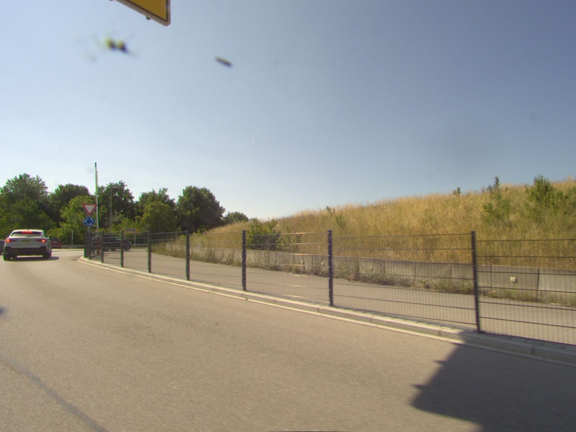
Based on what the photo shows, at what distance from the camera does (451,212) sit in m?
15.9

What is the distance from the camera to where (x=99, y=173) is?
24.4 meters

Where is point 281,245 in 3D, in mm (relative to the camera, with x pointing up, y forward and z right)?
(-1574, 19693, -341)

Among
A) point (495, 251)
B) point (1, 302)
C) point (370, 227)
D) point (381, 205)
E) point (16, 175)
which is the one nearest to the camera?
point (1, 302)

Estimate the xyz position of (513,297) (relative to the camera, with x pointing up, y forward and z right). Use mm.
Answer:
(-1862, 8067, 5352)

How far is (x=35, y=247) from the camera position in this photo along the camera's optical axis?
62.0 feet

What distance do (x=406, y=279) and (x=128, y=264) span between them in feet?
37.8

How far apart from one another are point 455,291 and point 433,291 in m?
0.56

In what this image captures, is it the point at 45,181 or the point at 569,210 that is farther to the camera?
the point at 45,181

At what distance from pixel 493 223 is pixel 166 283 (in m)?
12.7

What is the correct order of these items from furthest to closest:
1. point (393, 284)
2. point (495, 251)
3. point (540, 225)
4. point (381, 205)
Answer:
1. point (381, 205)
2. point (540, 225)
3. point (495, 251)
4. point (393, 284)

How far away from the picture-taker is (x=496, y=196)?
15.7m

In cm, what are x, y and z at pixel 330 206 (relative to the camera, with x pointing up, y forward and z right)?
(75, 2796, 339)

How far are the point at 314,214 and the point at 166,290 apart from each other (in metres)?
19.0

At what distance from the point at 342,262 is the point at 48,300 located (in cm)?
807

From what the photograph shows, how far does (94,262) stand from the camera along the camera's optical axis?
51.4 feet

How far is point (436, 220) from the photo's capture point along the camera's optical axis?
16321 millimetres

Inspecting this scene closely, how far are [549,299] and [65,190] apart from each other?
9000 cm

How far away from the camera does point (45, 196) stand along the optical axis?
7642cm

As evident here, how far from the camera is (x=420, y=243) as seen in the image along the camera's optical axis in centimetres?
1408

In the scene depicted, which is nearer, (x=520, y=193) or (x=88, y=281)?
(x=88, y=281)

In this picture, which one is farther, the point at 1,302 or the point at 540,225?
the point at 540,225

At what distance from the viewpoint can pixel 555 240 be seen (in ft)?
37.8
